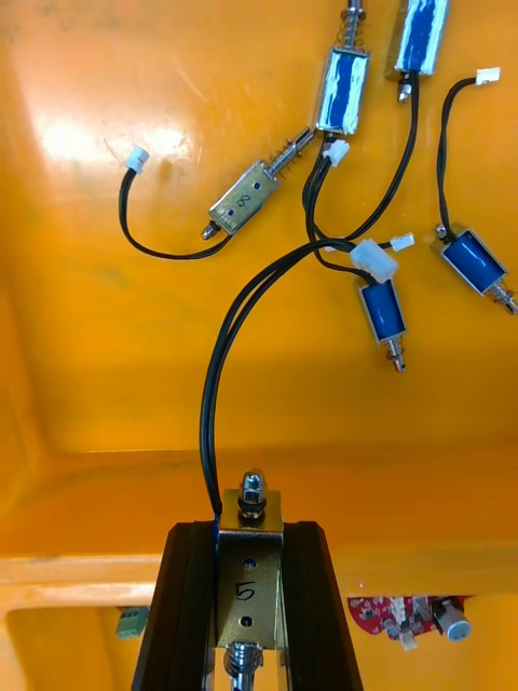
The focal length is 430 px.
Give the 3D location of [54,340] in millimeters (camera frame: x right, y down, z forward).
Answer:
(-97, 3, 211)

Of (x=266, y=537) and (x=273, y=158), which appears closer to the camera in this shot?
(x=266, y=537)

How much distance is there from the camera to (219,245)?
0.184 m

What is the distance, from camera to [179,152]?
181 millimetres

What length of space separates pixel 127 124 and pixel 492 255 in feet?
0.541

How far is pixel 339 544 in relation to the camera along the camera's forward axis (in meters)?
0.176

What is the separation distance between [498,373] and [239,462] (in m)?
0.143

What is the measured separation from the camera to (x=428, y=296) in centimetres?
20.3

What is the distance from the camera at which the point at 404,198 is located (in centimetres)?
18.7

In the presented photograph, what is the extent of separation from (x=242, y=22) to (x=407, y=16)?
62mm

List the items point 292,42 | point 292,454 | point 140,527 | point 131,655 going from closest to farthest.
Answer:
point 292,42 → point 140,527 → point 292,454 → point 131,655

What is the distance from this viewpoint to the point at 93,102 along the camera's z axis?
17.4 centimetres

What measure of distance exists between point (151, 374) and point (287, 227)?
0.100 m

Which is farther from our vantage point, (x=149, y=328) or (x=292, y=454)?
(x=292, y=454)

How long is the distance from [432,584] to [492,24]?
0.230m

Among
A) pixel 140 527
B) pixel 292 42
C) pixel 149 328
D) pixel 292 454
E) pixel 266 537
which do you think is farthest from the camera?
pixel 292 454

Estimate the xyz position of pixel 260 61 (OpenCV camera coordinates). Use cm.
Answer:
(0.5, -11.0, 16.9)

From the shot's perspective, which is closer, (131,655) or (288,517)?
(288,517)

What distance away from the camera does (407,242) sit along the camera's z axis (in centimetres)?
17.2

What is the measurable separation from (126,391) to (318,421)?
10.3cm

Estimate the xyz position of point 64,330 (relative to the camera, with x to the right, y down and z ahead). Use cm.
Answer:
(-9.1, -0.2, 21.0)

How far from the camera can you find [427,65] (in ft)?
0.521

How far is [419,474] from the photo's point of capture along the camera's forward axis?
0.212m
